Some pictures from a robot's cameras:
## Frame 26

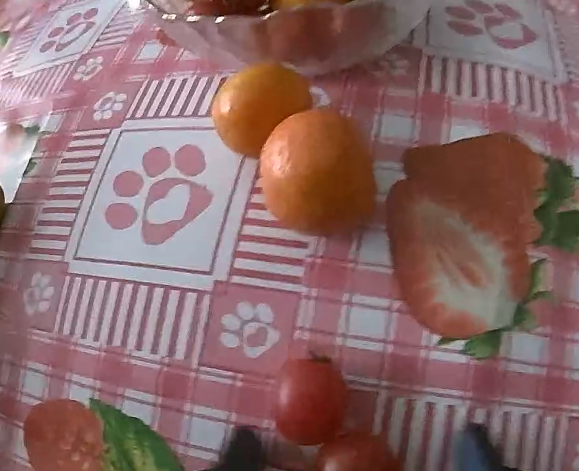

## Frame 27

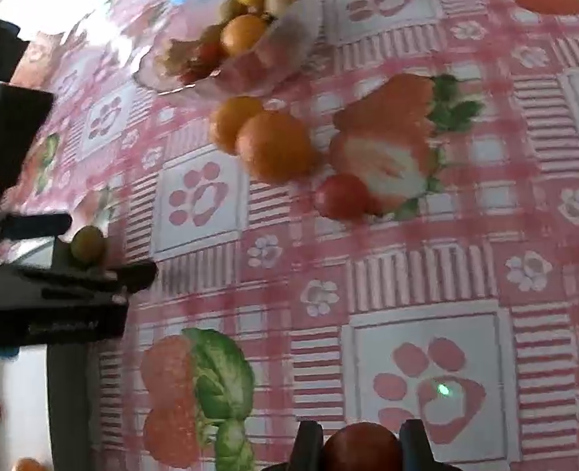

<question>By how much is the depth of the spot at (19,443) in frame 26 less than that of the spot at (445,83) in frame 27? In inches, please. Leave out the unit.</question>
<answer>3.4</answer>
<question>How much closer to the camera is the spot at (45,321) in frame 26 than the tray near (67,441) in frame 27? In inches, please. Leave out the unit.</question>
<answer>4.3</answer>
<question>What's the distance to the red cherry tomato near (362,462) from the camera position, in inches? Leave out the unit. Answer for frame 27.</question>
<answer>3.9</answer>
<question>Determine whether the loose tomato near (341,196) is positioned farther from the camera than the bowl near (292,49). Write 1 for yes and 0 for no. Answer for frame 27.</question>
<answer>0</answer>
